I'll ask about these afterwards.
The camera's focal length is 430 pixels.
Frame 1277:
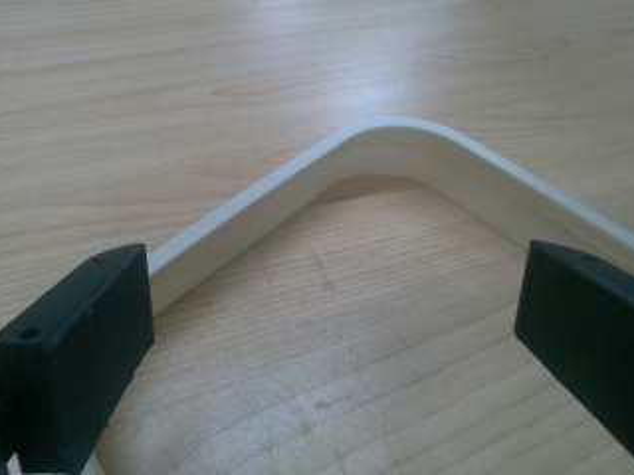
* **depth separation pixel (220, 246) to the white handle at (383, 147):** 1.4 inches
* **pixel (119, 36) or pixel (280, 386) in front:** Pixel (280, 386)
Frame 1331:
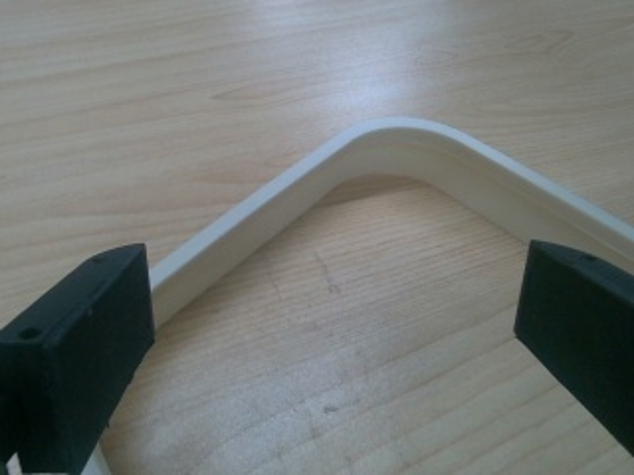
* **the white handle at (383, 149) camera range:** 7.4 inches
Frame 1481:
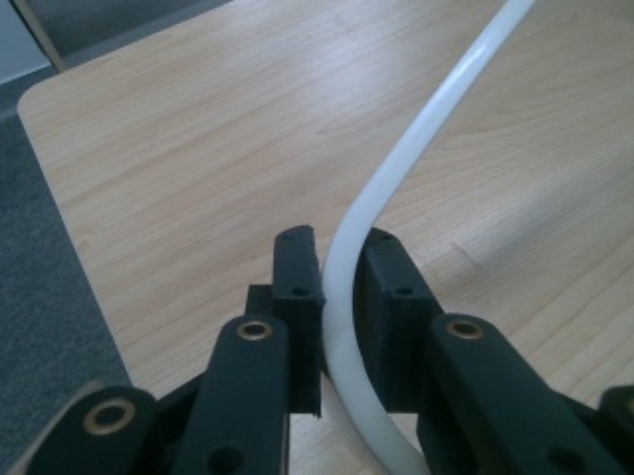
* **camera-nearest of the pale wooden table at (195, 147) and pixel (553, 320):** Pixel (553, 320)
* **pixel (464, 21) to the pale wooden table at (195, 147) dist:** 9.0 inches
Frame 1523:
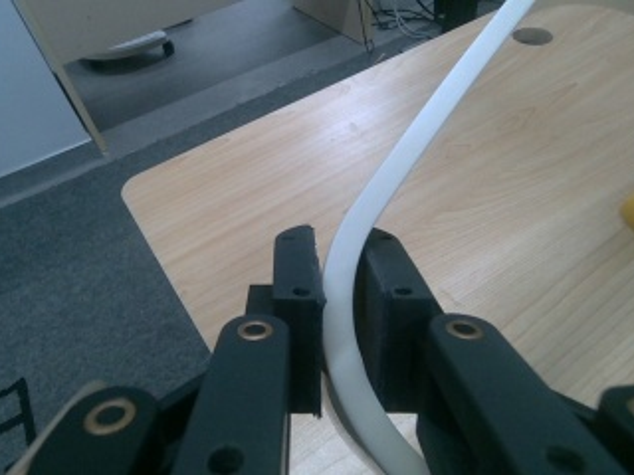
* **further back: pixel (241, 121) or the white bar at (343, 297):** Pixel (241, 121)
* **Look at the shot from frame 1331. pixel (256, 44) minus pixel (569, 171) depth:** 1.4 inches
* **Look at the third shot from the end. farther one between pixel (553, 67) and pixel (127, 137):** Pixel (553, 67)
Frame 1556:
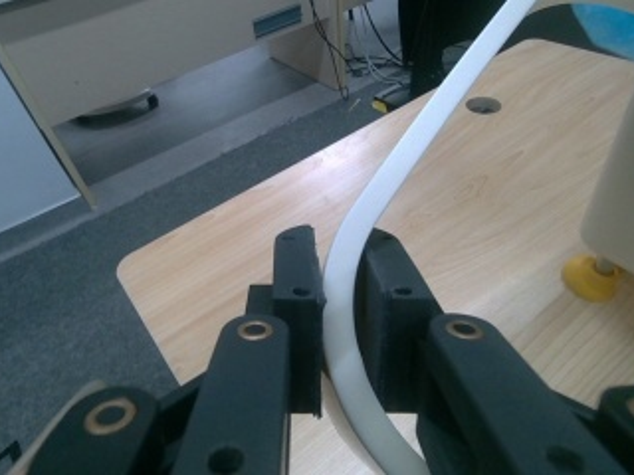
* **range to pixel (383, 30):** 75.5 inches
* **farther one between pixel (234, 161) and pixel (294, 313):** Pixel (234, 161)
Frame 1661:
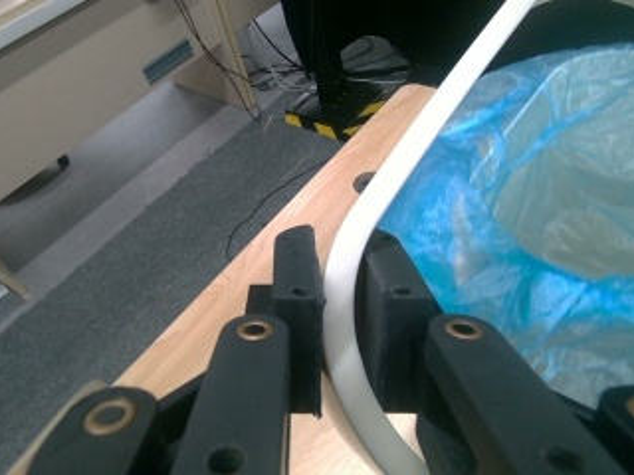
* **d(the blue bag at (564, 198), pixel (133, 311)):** 50.3 inches
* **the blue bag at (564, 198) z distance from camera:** 9.4 inches
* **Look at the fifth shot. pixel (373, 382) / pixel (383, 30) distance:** 81.9 inches
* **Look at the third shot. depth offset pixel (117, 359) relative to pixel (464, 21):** 18.5 inches
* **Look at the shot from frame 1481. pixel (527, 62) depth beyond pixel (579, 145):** 1.7 inches
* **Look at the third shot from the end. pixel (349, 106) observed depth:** 19.7 inches
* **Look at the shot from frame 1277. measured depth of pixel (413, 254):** 7.1 inches
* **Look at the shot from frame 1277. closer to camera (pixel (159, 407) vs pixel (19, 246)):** Pixel (159, 407)
